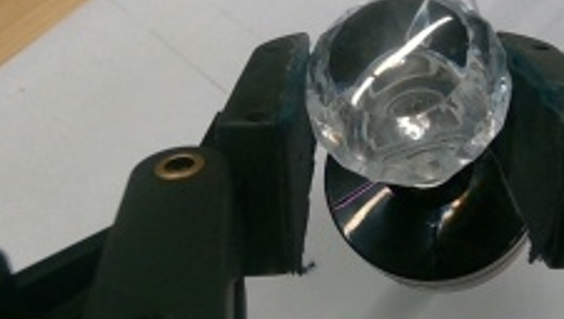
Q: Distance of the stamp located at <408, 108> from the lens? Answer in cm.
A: 9.1 centimetres
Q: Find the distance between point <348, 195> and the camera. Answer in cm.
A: 12.4 centimetres
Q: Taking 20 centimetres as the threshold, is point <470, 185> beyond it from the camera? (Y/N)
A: N
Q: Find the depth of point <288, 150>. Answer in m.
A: 0.083 metres
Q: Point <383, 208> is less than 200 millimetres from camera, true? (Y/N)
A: Y
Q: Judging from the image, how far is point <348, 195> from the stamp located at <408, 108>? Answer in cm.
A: 3.8 centimetres
